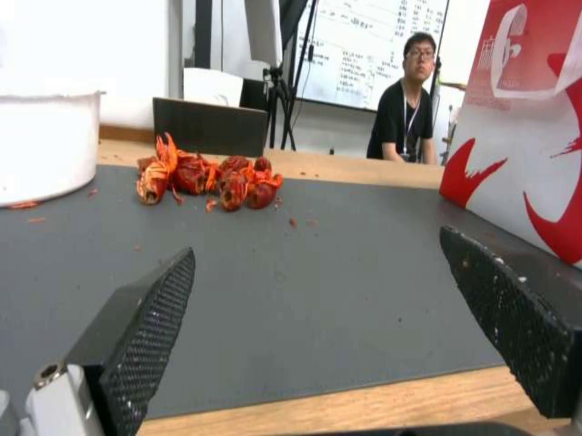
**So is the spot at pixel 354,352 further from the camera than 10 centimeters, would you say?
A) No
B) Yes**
B

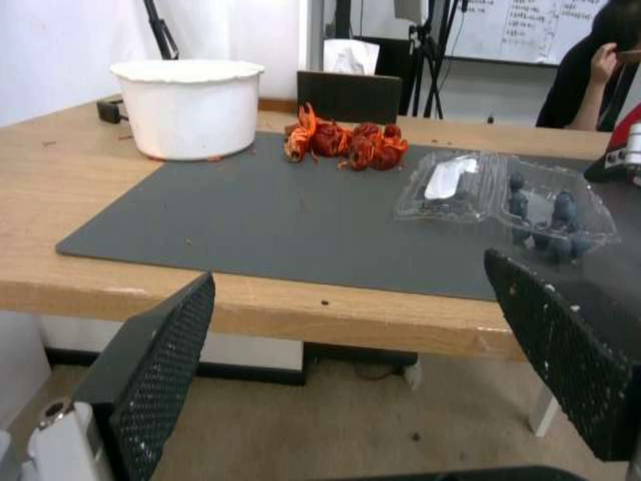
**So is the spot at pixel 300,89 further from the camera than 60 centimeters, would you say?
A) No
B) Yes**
B

